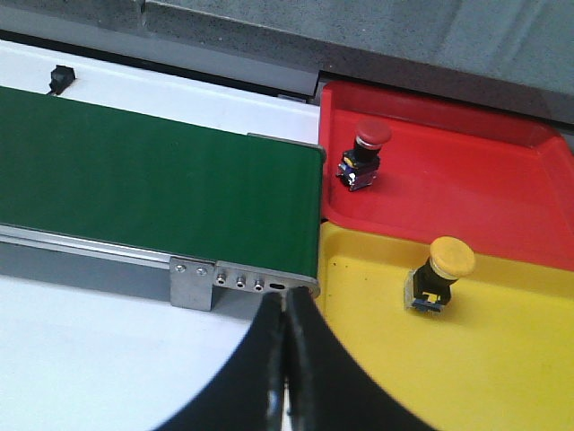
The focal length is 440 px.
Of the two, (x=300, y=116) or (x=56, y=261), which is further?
(x=300, y=116)

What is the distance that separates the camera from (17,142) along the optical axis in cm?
37.2

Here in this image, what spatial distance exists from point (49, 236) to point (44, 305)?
7.1cm

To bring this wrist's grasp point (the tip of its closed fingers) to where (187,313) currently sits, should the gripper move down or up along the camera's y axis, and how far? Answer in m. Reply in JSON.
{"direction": "down", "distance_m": 0.060}

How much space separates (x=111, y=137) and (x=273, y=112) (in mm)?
237

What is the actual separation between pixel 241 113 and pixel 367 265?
256 mm

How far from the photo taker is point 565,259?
436 mm

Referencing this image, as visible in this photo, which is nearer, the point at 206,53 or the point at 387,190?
the point at 387,190

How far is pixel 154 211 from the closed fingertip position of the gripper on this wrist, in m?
0.256

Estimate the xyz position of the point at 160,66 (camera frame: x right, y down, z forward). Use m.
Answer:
(-0.166, -0.185, 0.595)

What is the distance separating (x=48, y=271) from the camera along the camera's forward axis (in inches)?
14.86

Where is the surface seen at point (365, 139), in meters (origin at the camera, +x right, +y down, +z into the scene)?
(0.082, -0.066, 0.446)

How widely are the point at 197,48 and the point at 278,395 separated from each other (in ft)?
1.830

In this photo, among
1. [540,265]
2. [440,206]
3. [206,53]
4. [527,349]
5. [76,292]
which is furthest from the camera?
[206,53]

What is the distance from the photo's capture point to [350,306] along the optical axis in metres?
0.399

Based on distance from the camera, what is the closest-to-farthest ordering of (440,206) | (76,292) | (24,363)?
(24,363) < (76,292) < (440,206)

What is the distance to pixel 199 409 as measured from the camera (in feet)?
0.214

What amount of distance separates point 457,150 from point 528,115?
106 millimetres

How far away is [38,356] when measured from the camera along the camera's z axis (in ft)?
1.083

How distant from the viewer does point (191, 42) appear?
21.71 inches

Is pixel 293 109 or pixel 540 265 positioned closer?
pixel 540 265

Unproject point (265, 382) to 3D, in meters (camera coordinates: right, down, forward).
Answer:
(-0.003, 0.029, 0.073)

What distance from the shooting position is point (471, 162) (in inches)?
22.37

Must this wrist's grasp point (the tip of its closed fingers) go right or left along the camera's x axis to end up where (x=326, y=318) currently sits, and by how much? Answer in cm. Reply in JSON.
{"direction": "right", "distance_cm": 3.5}

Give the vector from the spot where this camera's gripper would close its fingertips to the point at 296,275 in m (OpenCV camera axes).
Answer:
(0.006, 0.021, 0.214)

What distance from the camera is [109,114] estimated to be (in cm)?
41.1

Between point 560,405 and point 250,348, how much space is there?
0.393m
